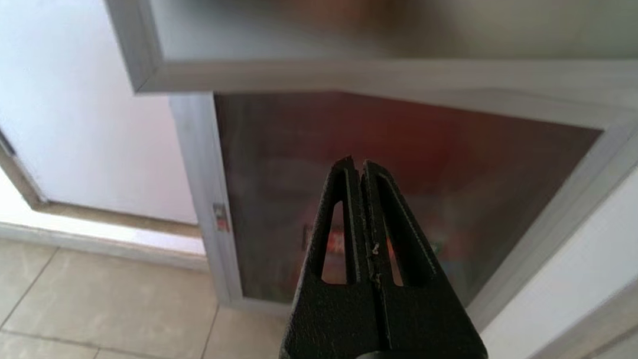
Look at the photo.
Question: The spot at 98,194 is how far from the camera, in m?
Answer: Approximately 1.118 m

Question: The spot at 299,131 is how far from the camera, in m?
Answer: Approximately 0.579 m

Question: The spot at 155,41 is how far from the camera, in m?
Answer: Approximately 0.330 m

